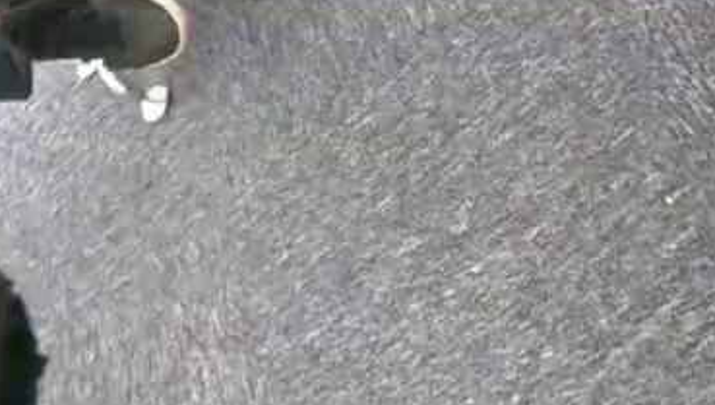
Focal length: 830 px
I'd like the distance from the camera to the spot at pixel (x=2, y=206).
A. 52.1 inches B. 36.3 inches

A

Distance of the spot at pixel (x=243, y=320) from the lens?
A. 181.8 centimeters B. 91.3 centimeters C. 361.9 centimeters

B

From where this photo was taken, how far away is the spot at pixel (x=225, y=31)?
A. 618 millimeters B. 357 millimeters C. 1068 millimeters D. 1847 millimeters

C

